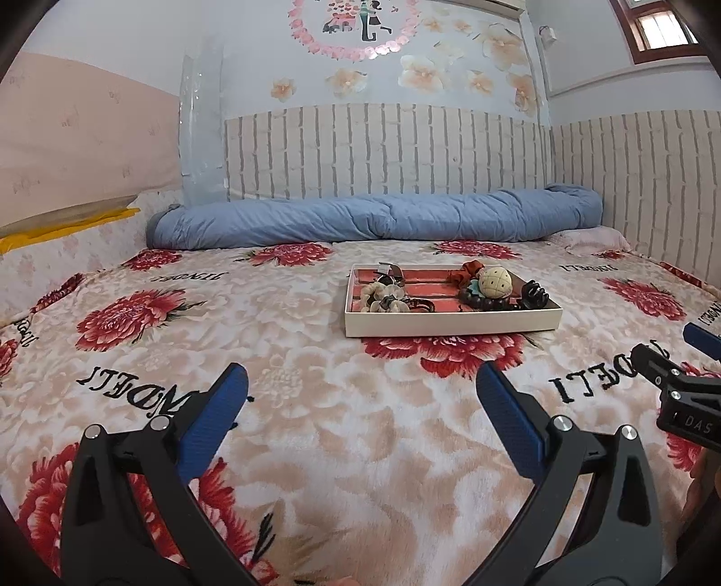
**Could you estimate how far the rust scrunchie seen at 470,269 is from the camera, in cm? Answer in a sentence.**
Measured from the camera, the rust scrunchie seen at 470,269 is 53.5 centimetres away.

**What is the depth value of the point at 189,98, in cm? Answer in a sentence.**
In this image, the depth of the point at 189,98 is roughly 102.9 centimetres.

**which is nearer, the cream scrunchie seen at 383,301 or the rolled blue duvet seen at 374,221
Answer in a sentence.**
The nearer to the camera, of the cream scrunchie seen at 383,301 and the rolled blue duvet seen at 374,221, is the cream scrunchie.

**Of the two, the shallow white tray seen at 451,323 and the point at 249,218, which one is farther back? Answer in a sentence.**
In this photo, of the shallow white tray seen at 451,323 and the point at 249,218, the more distant one is the point at 249,218.

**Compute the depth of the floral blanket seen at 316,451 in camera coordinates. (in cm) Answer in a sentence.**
Along the camera's viewing axis, the floral blanket seen at 316,451 is 19.3 centimetres out.

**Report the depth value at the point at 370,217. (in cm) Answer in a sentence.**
The z-distance from the camera to the point at 370,217 is 94.3 centimetres.

